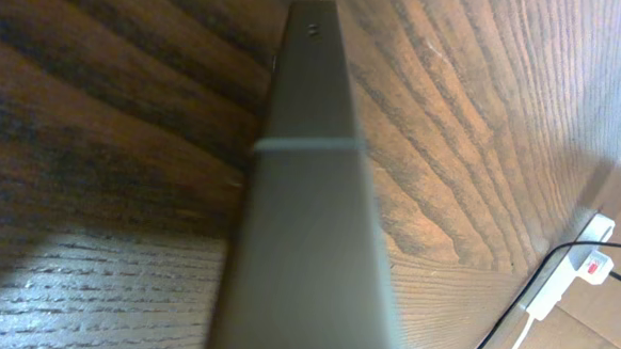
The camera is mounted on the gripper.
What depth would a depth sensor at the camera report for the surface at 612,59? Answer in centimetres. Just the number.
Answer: 22.0
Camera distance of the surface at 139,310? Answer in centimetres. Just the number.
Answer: 8.5
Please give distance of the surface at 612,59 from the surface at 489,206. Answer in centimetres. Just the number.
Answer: 13.4
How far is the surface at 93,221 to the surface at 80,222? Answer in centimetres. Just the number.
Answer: 0.2
